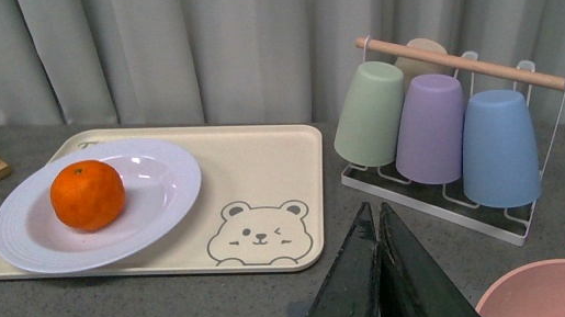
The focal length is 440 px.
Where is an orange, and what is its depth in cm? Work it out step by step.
Position in the image: (87, 192)
Edges: (76, 162), (98, 228)
Apparent size = sqrt((98 - 76)^2 + (228 - 162)^2) = 70 px
Real size ≈ 7.8 cm
Distance = focal length * real size / apparent size = 440 * 7.8 / 70 = 49.0 cm
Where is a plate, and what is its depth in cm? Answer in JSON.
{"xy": [159, 174], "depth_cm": 57.8}
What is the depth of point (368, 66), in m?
0.508
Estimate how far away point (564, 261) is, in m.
0.331
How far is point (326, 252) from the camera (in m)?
0.476
